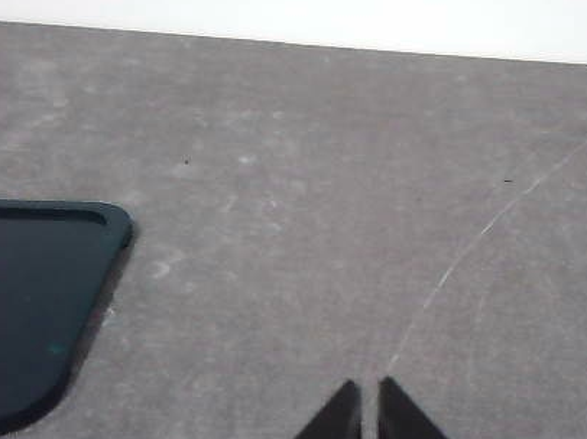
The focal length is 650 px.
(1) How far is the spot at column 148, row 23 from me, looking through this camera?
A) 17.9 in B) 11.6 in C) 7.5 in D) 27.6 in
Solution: D) 27.6 in
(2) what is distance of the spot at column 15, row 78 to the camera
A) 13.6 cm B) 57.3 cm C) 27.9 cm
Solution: B) 57.3 cm
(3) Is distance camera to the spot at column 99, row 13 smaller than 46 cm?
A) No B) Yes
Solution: A) No
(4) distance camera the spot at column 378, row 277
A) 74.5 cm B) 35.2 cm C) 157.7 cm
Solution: B) 35.2 cm
